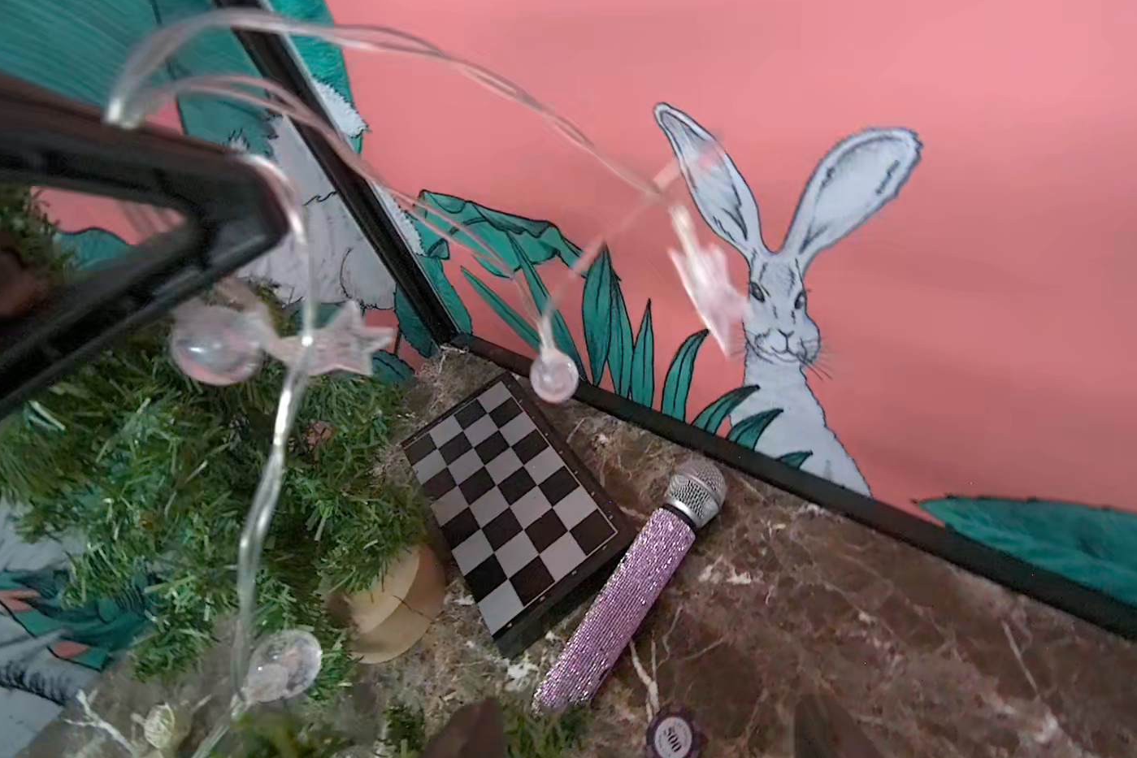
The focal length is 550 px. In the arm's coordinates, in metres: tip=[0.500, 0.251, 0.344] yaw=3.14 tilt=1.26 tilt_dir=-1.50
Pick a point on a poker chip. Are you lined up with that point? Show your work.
Poker chip: pixel (675, 740)
Spot straight below the gripper: below the image
Error right in the image ≈ -0.045 m
Error up in the image ≈ 0.093 m
Image right, in the arm's axes = (cos(yaw), sin(yaw)) = (cos(3.14), sin(3.14)) = (-1.000, 0.002)
Image up, in the arm's axes = (-sin(yaw), cos(yaw)) = (-0.002, -1.000)
Move = error right × image right + error up × image up = -0.045 × (-1.000, 0.002) + 0.093 × (-0.002, -1.000) = (0.045, -0.093) m
Target = tip + move = (0.500, 0.251) + (0.045, -0.093) = (0.545, 0.158) m
Length of the move = √(0.045² + (-0.093)²) = 0.103 m
Lined up (within 0.02 m)? 0.103 ≥ 0.02, so no
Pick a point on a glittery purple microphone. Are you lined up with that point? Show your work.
Glittery purple microphone: pixel (697, 490)
Spot straight below the gripper: below the image
Error right in the image ≈ -0.010 m
Error up in the image ≈ 0.254 m
Image right, in the arm's axes = (cos(yaw), sin(yaw)) = (cos(3.14), sin(3.14)) = (-1.000, 0.002)
Image up, in the arm's axes = (-sin(yaw), cos(yaw)) = (-0.002, -1.000)
Move = error right × image right + error up × image up = -0.010 × (-1.000, 0.002) + 0.254 × (-0.002, -1.000) = (0.009, -0.254) m
Target = tip + move = (0.500, 0.251) + (0.009, -0.254) = (0.509, -0.003) m
Length of the move = √(0.009² + (-0.254)²) = 0.254 m
Lined up (within 0.02 m)? 0.254 ≥ 0.02, so no
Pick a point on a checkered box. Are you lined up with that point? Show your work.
Checkered box: pixel (535, 530)
Spot straight below the gripper: below the image
Error right in the image ≈ -0.162 m
Error up in the image ≈ 0.252 m
Image right, in the arm's axes = (cos(yaw), sin(yaw)) = (cos(3.14), sin(3.14)) = (-1.000, 0.002)
Image up, in the arm's axes = (-sin(yaw), cos(yaw)) = (-0.002, -1.000)
Move = error right × image right + error up × image up = -0.162 × (-1.000, 0.002) + 0.252 × (-0.002, -1.000) = (0.161, -0.252) m
Target = tip + move = (0.500, 0.251) + (0.161, -0.252) = (0.661, -0.001) m
Length of the move = √(0.161² + (-0.252)²) = 0.299 m
Lined up (within 0.02 m)? 0.299 ≥ 0.02, so no
